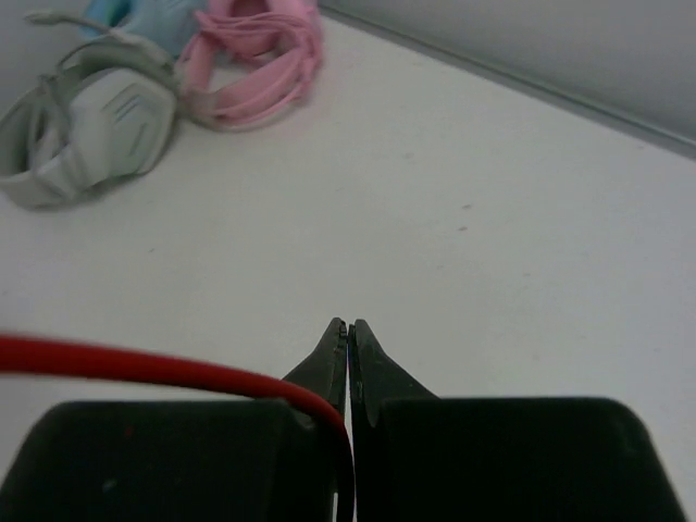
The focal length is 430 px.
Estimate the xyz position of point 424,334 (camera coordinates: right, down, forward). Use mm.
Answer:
(57, 56, 342)

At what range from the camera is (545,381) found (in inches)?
12.36

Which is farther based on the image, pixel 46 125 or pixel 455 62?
pixel 455 62

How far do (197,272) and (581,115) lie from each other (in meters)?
0.44

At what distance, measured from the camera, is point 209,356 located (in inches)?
13.66

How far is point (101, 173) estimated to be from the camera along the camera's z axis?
42.5cm

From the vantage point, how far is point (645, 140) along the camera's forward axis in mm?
441

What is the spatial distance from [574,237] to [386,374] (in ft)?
1.13

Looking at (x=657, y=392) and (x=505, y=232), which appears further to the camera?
(x=505, y=232)

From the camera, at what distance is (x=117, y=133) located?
1.359ft

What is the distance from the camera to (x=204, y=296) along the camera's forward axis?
1.240 ft

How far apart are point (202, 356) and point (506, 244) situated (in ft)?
0.91

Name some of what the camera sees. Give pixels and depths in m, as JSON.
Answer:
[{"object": "grey headset", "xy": [94, 115], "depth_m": 0.399}]

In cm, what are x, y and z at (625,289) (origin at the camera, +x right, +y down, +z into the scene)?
(22.4, 2.1, 34.8)

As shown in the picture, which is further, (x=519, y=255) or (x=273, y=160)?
(x=273, y=160)

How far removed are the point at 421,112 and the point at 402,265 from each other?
209 millimetres

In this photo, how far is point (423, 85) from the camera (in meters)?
0.51

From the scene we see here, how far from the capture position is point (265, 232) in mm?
411
